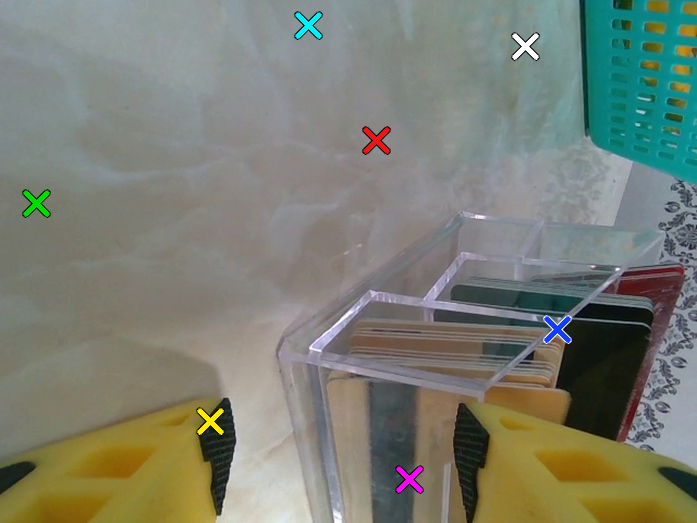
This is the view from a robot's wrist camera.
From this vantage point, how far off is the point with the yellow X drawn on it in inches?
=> 3.1 inches
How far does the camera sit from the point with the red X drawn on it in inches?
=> 4.5 inches
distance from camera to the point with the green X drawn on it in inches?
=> 2.4 inches
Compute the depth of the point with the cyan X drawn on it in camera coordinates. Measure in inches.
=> 3.5 inches
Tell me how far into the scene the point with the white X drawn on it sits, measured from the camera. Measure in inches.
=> 6.7 inches
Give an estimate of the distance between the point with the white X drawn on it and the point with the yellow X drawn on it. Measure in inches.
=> 7.0 inches
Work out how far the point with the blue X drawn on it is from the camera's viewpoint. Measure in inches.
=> 4.3 inches
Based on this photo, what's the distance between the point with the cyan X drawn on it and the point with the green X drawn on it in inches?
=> 2.4 inches
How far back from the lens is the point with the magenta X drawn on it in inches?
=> 4.3 inches
